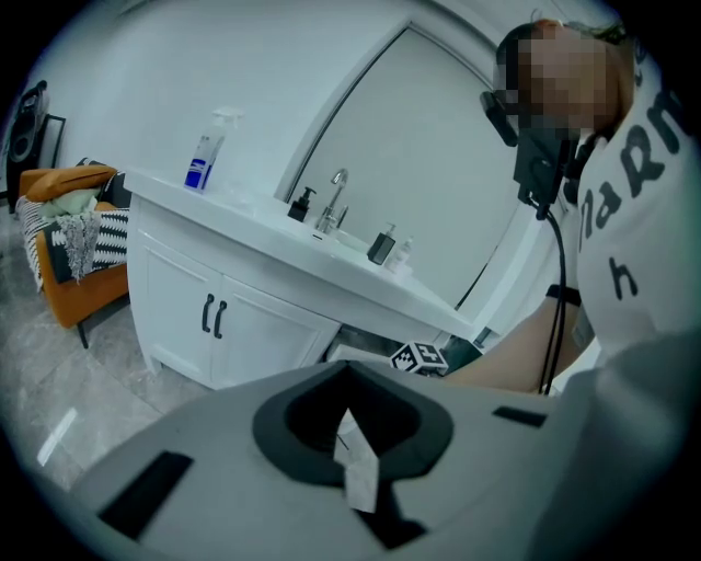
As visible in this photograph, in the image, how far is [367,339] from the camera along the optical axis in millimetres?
429

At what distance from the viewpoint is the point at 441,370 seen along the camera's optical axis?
10.26 inches

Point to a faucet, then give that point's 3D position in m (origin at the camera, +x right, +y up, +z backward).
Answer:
[335, 199], at (-0.055, 0.336, -0.643)

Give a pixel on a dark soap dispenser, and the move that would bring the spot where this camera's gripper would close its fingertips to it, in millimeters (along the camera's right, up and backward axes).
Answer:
(302, 204), offset (-192, 360, -504)

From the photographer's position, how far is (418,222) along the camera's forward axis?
3.231 ft

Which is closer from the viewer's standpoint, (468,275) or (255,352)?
(255,352)

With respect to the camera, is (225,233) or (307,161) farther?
(307,161)

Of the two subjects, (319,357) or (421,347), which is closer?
(421,347)

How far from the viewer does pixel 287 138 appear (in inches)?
22.65

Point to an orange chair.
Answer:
[78, 288]

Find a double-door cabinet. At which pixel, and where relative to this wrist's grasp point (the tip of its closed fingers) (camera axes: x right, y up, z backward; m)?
[214, 319], offset (-0.346, -0.043, -0.232)

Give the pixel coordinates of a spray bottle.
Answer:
(208, 150)

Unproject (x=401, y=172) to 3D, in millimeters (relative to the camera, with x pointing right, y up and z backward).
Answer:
(311, 642, -852)

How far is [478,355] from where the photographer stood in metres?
0.623

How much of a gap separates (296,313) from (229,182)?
729 millimetres

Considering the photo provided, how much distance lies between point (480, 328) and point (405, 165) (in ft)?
4.587

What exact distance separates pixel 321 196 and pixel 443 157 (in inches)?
32.34

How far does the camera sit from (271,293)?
0.336m

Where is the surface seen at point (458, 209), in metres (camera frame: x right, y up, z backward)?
(0.760, 0.494, -0.974)

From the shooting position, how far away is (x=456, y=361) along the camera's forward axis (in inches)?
28.78

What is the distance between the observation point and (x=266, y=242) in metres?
0.265

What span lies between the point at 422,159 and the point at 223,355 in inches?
52.46
